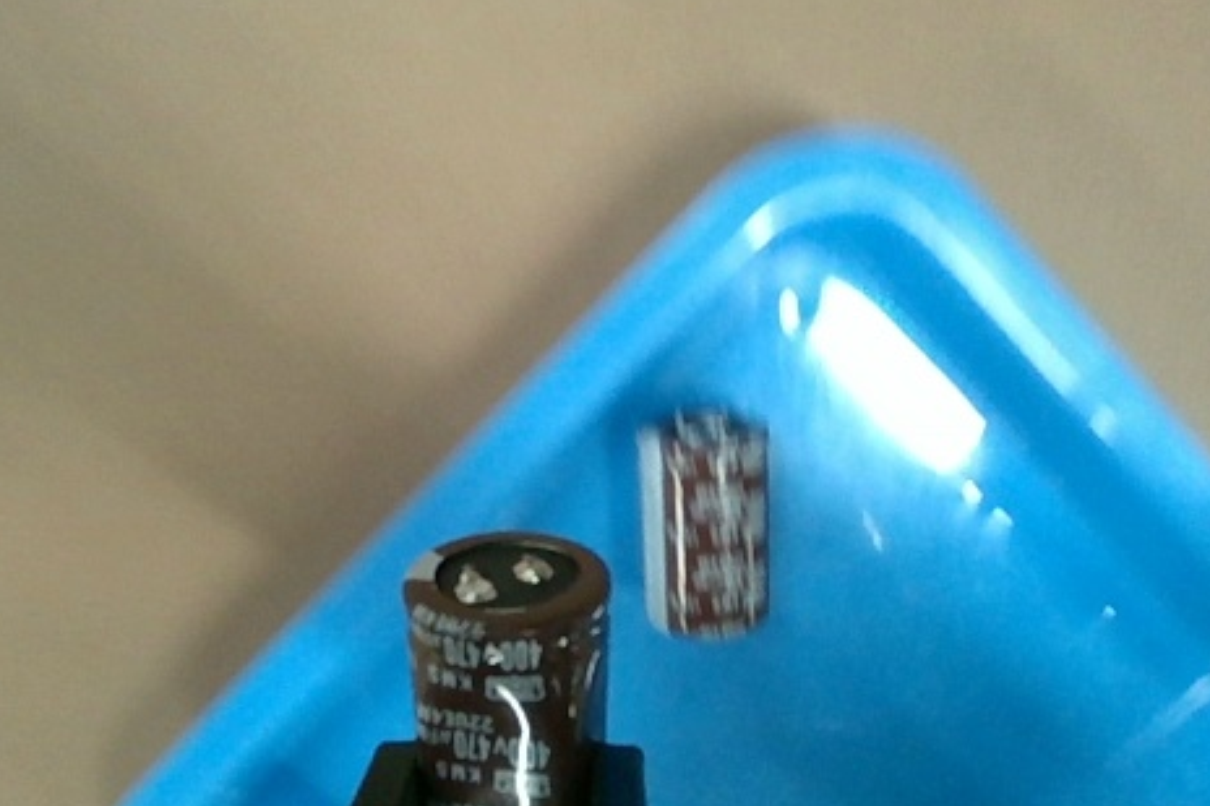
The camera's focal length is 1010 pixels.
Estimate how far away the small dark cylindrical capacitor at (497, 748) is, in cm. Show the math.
True size ≈ 2.4 cm
Endpoints: (423, 748), (588, 748)
Size in pixels = 588 − 423 = 165 px
Depth = focal length × true size / size in pixels = 1010 × 2.4 / 165 = 14.7 cm
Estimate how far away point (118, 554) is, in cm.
25.5
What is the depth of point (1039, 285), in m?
0.206
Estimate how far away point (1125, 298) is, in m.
0.242
